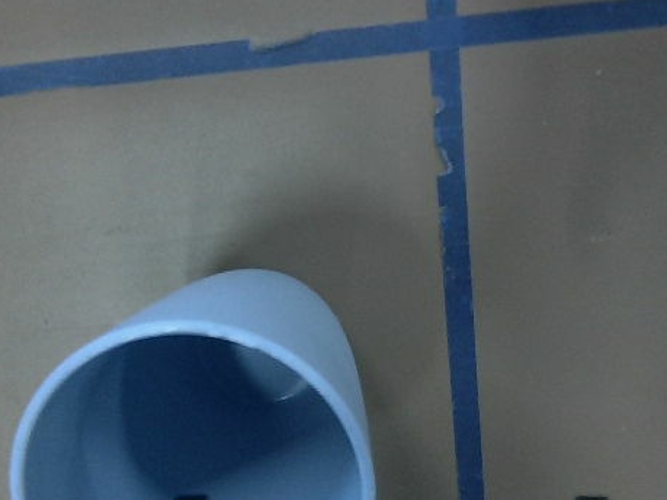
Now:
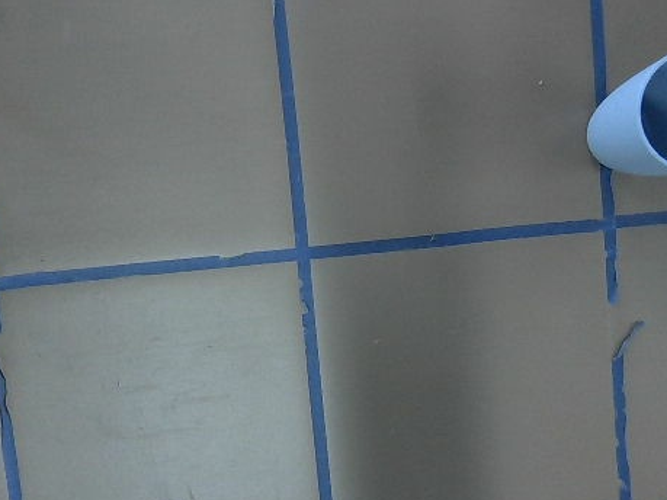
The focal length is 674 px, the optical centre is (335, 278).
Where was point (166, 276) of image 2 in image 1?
[132, 90]
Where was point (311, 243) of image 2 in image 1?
[464, 9]
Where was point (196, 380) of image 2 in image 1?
hidden
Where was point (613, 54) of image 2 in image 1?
out of view
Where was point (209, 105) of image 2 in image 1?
out of view
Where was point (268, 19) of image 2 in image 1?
out of view
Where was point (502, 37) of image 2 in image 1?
out of view
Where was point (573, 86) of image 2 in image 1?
out of view
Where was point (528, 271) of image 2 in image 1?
out of view
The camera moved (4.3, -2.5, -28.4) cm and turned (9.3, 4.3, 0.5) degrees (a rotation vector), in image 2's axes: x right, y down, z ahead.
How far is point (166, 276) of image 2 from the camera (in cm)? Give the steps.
In image 1: (132, 90)
Lens distortion: small
With the camera's turn undone = (132, 90) rotated by (-9.3, -4.3, -0.5) degrees = (82, 203)
Parallax in x = 82 - 166 = -84 px
Pixels from centre = 82 - 335 = -253 px
Depth = (focal length · move right - pixels from centre · move ahead) / parallax = (674 · 4.3 - (-253) · (-28.4)) / (-84) = (2898.2 - 7185.2) / (-84) = -4287 / (-84) = 51.0 cm
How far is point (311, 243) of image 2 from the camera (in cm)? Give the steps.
In image 1: (464, 9)
Lens distortion: small
With the camera's turn undone = (464, 9) rotated by (-9.3, -4.3, -0.5) degrees = (405, 131)
Parallax in y = 131 - 243 = -112 px
Pixels from centre = 131 - 278 = -147 px
Depth = (focal length · move down - pixels from centre · move ahead) / parallax = (674 · (-2.5) - (-147) · (-28.4)) / (-112) = (-1685 - 4174.8) / (-112) = -5859.8 / (-112) = 52.3 cm
